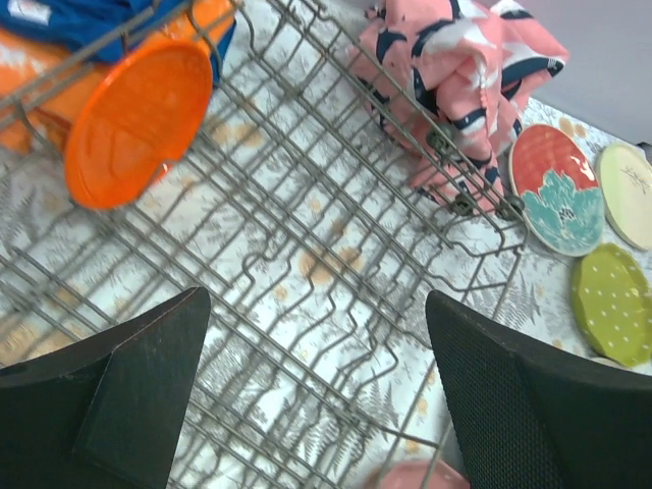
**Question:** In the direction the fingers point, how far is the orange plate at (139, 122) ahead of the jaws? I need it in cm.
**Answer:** 19.1

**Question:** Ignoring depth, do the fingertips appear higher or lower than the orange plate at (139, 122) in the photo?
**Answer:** lower

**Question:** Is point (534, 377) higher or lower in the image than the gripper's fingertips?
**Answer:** lower

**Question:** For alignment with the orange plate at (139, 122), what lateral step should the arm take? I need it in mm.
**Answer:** 140 left

